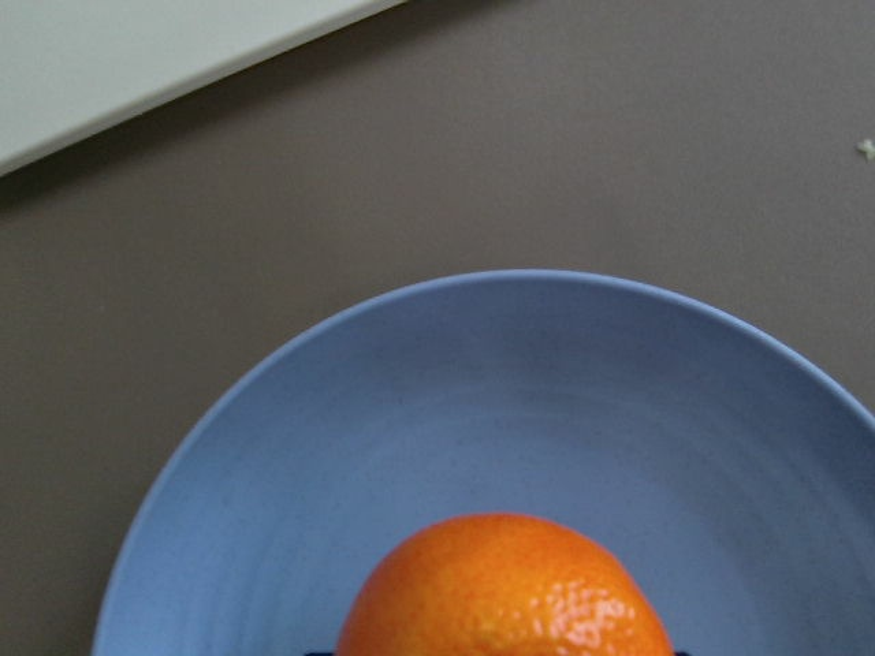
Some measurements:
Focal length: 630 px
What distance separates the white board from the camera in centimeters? 22.3cm
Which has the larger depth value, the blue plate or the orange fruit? the blue plate
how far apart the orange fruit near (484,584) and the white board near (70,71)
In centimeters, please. 22.1cm
